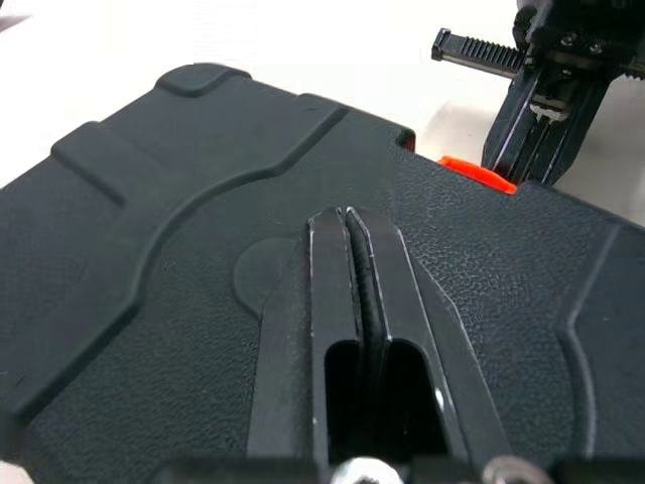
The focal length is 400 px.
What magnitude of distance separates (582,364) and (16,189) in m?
0.194

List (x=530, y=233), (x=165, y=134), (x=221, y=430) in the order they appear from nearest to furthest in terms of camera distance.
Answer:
(x=221, y=430) < (x=530, y=233) < (x=165, y=134)

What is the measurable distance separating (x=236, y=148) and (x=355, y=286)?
9.9 cm

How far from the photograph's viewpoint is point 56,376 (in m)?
0.096

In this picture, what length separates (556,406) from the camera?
0.082 metres

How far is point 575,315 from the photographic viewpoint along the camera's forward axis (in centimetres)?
9.7

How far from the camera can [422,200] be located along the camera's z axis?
121 millimetres

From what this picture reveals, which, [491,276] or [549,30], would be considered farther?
[549,30]

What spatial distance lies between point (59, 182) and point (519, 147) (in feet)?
0.604

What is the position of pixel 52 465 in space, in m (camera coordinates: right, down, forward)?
(-0.057, 0.047, 0.082)

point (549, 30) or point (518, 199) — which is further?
point (549, 30)

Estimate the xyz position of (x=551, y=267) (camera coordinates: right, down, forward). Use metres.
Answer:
(0.060, 0.007, 0.103)

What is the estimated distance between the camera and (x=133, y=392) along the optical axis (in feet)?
0.302

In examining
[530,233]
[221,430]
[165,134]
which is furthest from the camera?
[165,134]

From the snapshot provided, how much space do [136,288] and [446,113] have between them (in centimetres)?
19.6

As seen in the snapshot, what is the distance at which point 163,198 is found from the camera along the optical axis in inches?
5.23

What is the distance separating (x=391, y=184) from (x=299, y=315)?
0.075 metres

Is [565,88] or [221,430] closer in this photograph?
[221,430]

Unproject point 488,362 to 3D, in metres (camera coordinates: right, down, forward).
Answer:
(0.037, 0.028, 0.089)

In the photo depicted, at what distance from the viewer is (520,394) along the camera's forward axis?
0.084m

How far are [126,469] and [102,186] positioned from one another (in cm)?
9.9

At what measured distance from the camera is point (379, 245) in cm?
7.3

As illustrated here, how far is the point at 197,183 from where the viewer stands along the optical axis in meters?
0.136
